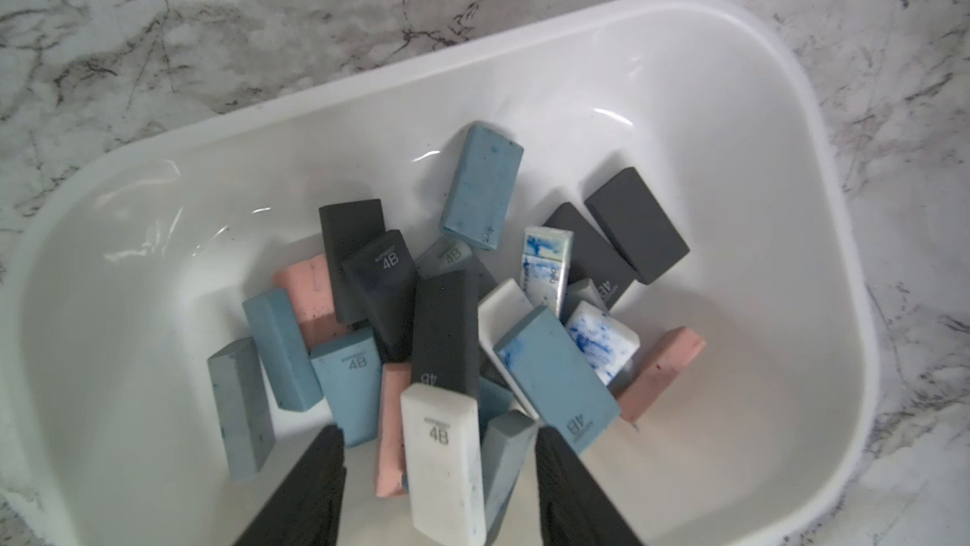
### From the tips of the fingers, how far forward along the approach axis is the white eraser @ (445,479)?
Approx. 0.3 in

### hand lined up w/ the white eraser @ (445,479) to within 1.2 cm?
Nope

